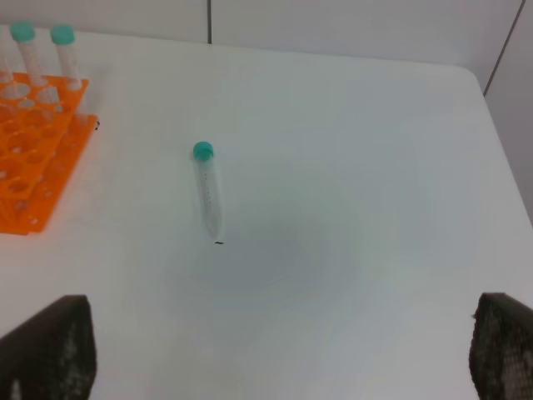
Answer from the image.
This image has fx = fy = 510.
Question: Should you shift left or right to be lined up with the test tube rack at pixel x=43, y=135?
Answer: Left

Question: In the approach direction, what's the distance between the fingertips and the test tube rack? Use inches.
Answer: 14.7 inches

